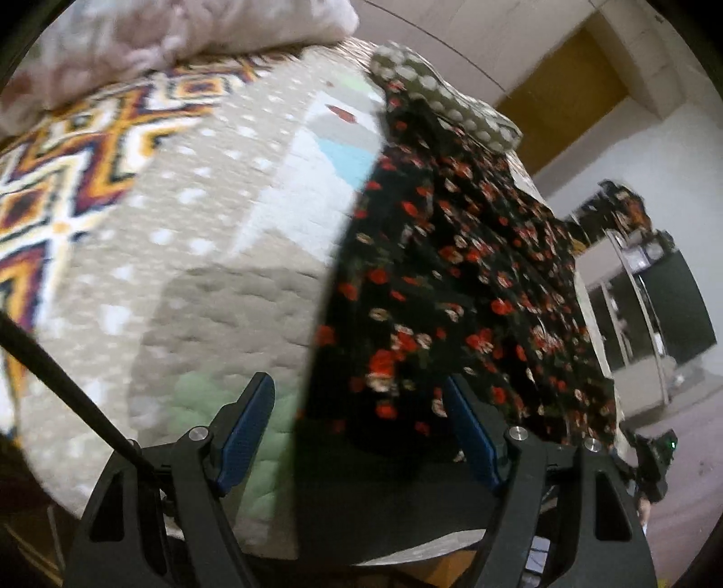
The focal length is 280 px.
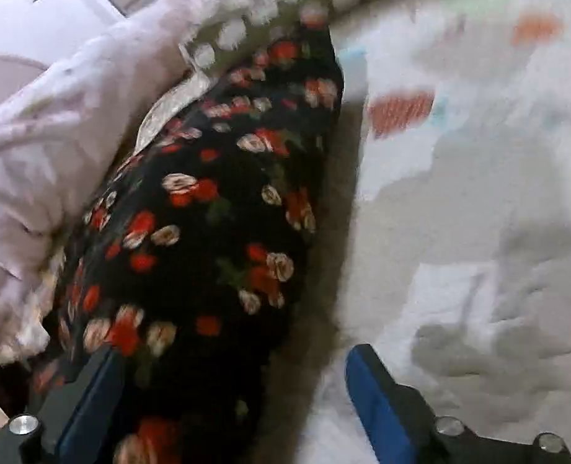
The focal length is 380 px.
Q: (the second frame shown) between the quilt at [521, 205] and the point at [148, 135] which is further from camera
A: point at [148, 135]
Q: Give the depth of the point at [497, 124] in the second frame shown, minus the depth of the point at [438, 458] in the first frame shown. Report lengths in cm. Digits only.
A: 9.1
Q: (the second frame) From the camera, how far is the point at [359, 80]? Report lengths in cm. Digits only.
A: 35.1
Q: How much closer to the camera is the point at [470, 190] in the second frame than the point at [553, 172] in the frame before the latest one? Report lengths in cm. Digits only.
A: 218.6
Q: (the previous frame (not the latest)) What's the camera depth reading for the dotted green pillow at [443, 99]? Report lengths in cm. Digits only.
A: 46.3
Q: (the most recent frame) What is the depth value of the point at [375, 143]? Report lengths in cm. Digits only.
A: 27.8
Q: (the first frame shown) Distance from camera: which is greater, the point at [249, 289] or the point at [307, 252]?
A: point at [307, 252]
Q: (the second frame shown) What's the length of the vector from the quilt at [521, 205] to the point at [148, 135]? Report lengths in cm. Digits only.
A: 57.9
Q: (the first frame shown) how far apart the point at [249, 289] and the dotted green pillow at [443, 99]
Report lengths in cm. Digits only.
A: 59.0
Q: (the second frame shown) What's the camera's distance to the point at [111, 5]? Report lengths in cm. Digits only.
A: 188.4
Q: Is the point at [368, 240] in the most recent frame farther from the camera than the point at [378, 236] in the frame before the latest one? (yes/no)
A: yes
